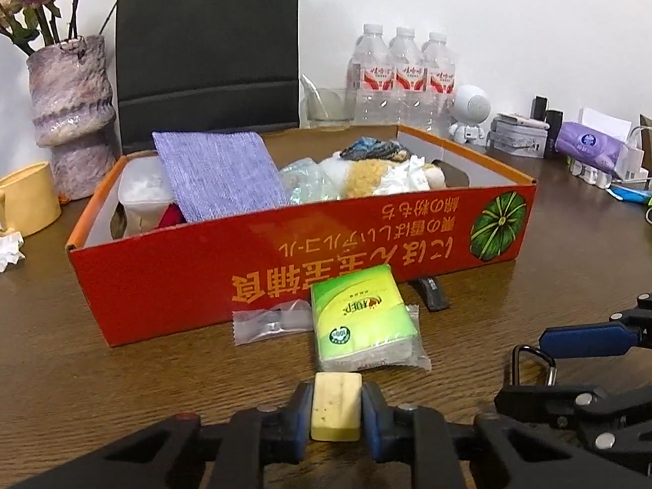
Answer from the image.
If a marble started at the small dark packet near (x=433, y=293) and rolled straight toward the left edge of the photo, would it cross the photo's centre line?
Answer:
Yes.
If you covered the right half of this photo with your hand, would most of the black bag near (x=207, y=49) still be visible?
Answer:
Yes.
If the yellow mug got shoved away from the pale yellow eraser block near (x=335, y=405), would it move to the right from the camera's view?
Answer:
No.
If I poke the left side of the yellow mug, as seen in the image, does it move closer to the small dark packet near (x=433, y=293)?
Answer:
Yes.
Which half of the picture (right or left) would you mask so that the purple cloth near (x=220, y=175) disappears?
Answer:
Left.
For a loop over y counting up from 0 in top-left-origin pixel coordinates, which is reached first, the pale yellow eraser block near (x=335, y=405) or the yellow mug?
Answer:
The yellow mug.
